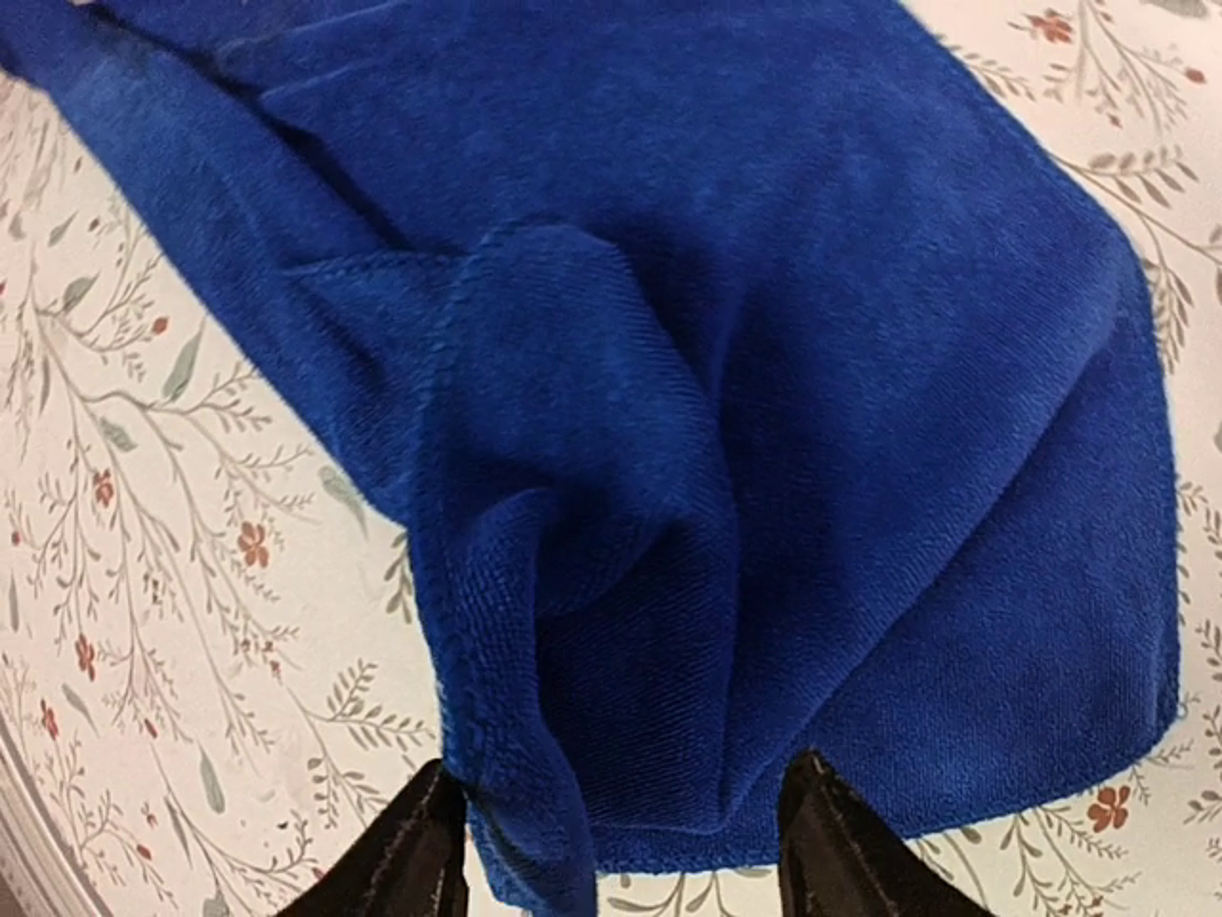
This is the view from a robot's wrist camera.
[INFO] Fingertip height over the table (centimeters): 5.4
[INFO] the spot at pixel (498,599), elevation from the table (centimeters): 4.9
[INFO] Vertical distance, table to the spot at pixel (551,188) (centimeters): 0.0
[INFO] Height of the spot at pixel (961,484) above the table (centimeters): 1.7
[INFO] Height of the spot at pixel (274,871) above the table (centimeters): 0.0
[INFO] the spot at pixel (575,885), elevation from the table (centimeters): 5.0
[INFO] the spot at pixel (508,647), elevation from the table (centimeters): 5.2
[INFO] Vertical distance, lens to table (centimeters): 14.7
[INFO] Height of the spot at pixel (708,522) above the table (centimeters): 1.8
